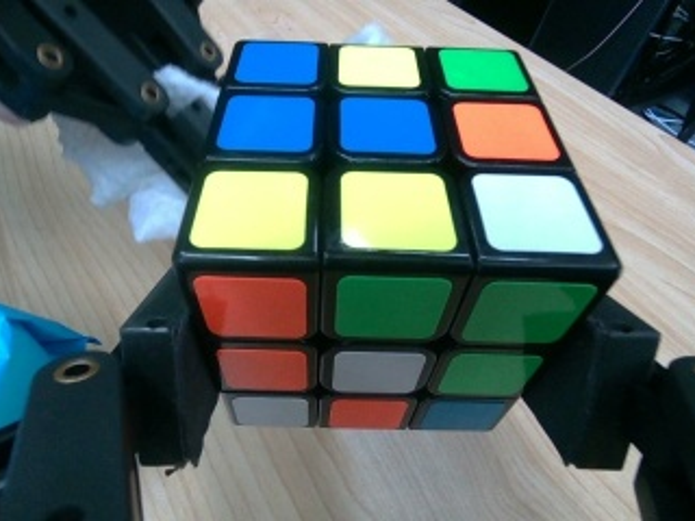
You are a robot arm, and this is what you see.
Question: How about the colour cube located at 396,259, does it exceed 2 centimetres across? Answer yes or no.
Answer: yes

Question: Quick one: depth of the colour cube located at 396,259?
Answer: 5.3 centimetres

